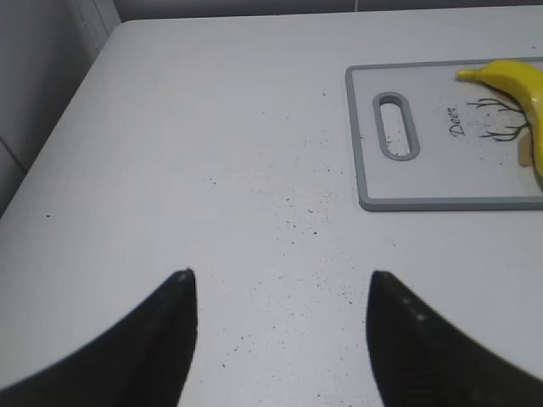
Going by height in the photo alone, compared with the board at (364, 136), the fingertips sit lower.
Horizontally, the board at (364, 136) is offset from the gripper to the right.
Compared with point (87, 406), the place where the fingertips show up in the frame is higher.
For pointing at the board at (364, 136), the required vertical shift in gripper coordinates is down.
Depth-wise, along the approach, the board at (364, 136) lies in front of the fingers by 13.9 inches.
